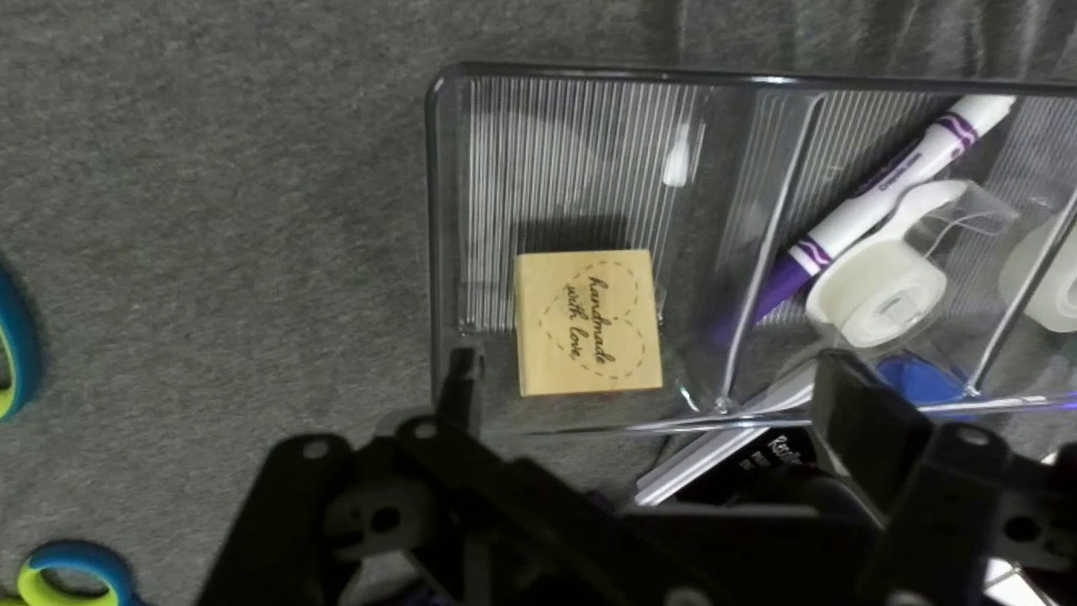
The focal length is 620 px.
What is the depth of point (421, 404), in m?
0.276
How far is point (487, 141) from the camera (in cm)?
21.9
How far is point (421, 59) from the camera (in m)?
0.202
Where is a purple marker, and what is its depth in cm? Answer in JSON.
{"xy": [978, 112], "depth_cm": 24.4}
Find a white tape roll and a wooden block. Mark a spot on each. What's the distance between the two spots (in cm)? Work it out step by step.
White tape roll: at (1053, 304), depth ~ 29.7 cm
Wooden block: at (585, 291), depth ~ 23.0 cm
Gap in the image plane ~ 23.0 cm
Depth gap = 29.7 - 23.0 = 6.7 cm
Straight-line distance = sqrt(gap in the image plane**2 + depth gap**2) = sqrt(23.0**2 + 6.7**2) = 24.0 cm
